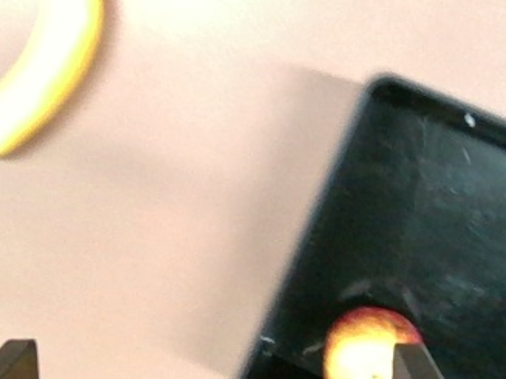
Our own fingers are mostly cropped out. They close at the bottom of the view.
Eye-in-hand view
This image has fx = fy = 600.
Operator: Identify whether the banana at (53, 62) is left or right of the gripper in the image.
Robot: left
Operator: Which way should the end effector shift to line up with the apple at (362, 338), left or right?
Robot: right
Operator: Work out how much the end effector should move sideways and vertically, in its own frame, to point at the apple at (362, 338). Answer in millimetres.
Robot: right by 83 and down by 85
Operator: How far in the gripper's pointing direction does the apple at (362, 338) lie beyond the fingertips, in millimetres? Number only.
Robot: 227
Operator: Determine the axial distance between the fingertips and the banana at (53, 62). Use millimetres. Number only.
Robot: 290
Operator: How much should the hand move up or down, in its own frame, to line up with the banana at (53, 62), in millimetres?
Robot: up by 100
